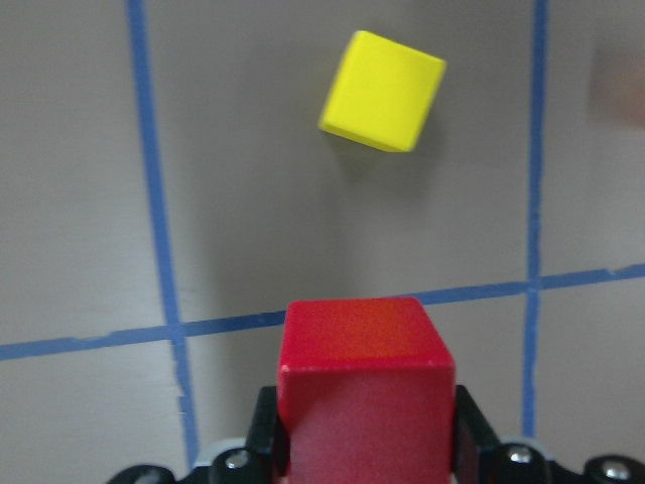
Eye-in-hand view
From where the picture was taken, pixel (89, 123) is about 10.9 inches away.
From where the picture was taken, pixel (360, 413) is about 5.1 inches away.
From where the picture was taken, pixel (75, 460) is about 12.4 inches away.
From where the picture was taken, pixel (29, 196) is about 11.1 inches away.
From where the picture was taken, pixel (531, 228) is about 12.4 inches away.
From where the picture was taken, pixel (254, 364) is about 12.4 inches away.
